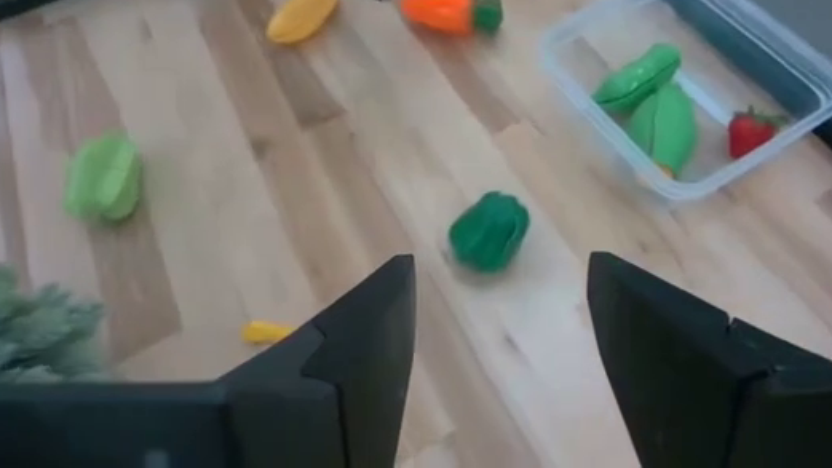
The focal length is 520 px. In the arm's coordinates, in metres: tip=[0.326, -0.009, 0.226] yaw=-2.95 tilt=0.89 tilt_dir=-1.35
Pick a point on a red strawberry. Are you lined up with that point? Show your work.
Red strawberry: pixel (751, 133)
Going straight down, the gripper lands at: (483, 414)
Gap right in the picture: about 0.202 m
Gap up in the picture: about 0.189 m
Picture right, in the arm's axes = (cos(yaw), sin(yaw)) = (cos(-2.95), sin(-2.95)) = (-0.982, -0.190)
Picture up, in the arm's axes = (-sin(yaw), cos(yaw)) = (0.190, -0.982)
Move = gap right * picture right + gap up * picture up = 0.202 * (-0.982, -0.190) + 0.189 * (0.190, -0.982) = (-0.162, -0.224) m
New position = tip + move = (0.326, -0.009) + (-0.162, -0.224) = (0.164, -0.233) m
Length of the move = sqrt((-0.162)^2 + (-0.224)^2) = 0.276 m
Lined up (within 0.02 m)? 0.276 >= 0.02, so no
